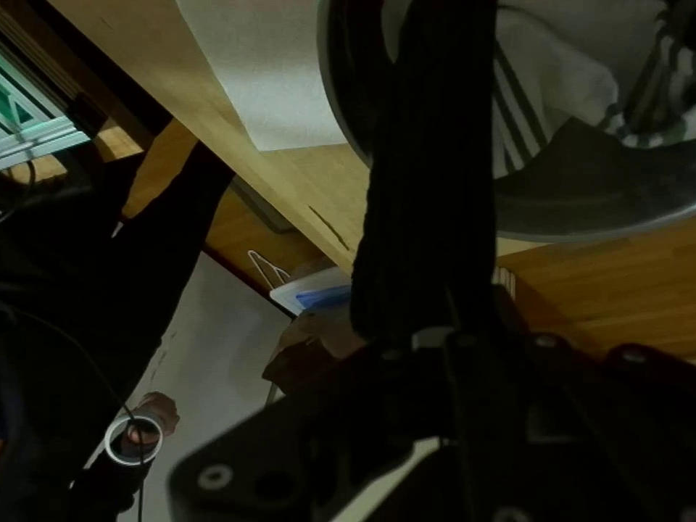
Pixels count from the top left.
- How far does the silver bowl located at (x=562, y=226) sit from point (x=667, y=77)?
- I'd say 12.2 centimetres.
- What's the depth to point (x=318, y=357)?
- Maybe 201.0 centimetres.
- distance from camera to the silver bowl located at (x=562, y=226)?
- Depth: 35.2 centimetres.
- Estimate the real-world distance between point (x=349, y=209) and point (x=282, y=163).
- Just about 8.8 centimetres.
